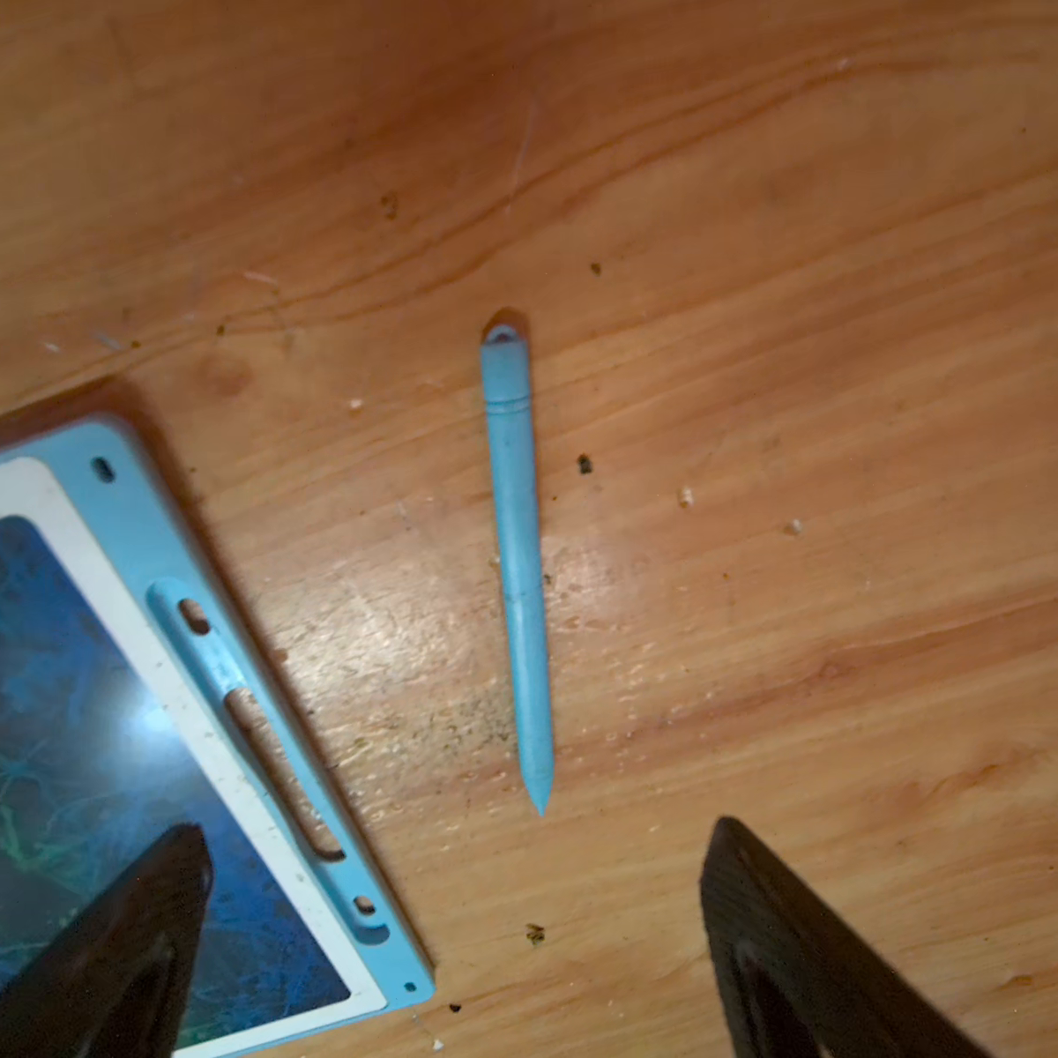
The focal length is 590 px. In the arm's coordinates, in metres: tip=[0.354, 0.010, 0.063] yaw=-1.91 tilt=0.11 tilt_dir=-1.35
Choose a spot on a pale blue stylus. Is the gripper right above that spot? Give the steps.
Pale blue stylus: pixel (507, 391)
Where the gripper would land: (443, 659)
Error right in the image ≈ 0.013 m
Error up in the image ≈ 0.061 m
Image right, in the arm's axes = (cos(yaw), sin(yaw)) = (cos(-1.91), sin(-1.91)) = (-0.333, -0.943)
Image up, in the arm's axes = (-sin(yaw), cos(yaw)) = (0.943, -0.333)
Move = error right × image right + error up × image up = 0.013 × (-0.333, -0.943) + 0.061 × (0.943, -0.333) = (0.053, -0.033) m
New position = tip + move = (0.354, 0.010) + (0.053, -0.033) = (0.407, -0.023) m
Length of the move = √(0.053² + (-0.033)²) = 0.062 m
Lined up (within 0.02 m)? 0.062 ≥ 0.02, so no
